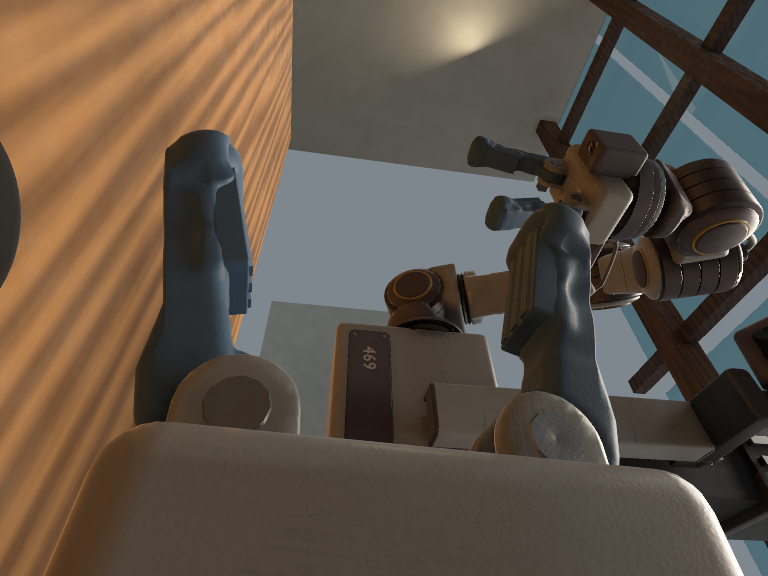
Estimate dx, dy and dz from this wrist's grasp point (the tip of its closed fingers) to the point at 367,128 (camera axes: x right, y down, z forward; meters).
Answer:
(-0.186, -1.764, 4.982)

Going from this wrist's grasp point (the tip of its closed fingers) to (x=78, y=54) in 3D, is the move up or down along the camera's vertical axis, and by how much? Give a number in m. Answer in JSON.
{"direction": "up", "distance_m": 0.143}

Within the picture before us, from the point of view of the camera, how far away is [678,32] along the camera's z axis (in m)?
3.143

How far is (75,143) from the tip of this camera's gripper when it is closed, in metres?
0.319

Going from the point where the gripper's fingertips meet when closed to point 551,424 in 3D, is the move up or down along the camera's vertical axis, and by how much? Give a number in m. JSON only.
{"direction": "down", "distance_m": 0.045}

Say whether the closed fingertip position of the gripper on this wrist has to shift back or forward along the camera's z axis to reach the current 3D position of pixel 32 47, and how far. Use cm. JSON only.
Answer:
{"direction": "forward", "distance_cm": 15.6}

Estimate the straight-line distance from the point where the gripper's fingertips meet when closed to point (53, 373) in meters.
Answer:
0.332

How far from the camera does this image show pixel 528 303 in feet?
0.321

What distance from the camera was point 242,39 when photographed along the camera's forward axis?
0.806 metres

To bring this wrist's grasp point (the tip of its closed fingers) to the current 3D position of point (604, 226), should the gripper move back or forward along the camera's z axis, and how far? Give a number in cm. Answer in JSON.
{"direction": "forward", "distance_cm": 21.4}

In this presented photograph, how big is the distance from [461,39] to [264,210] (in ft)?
13.359

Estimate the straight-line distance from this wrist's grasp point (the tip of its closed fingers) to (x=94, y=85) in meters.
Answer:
0.345

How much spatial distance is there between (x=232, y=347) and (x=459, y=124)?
541.2 cm

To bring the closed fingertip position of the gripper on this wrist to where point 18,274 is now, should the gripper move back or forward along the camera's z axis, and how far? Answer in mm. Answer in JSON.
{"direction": "forward", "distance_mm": 163}

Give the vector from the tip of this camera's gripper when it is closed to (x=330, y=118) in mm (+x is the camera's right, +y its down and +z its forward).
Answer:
(-590, -1843, 4894)

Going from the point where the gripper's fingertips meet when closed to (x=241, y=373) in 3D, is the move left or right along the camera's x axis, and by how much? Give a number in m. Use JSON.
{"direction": "left", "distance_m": 0.022}

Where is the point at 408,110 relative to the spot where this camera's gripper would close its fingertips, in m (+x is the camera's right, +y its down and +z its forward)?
(0.266, -1.913, 4.847)

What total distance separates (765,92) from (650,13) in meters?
1.558

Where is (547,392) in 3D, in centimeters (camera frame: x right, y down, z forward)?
(3.0, 1.9, 8.4)

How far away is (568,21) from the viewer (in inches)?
172.67
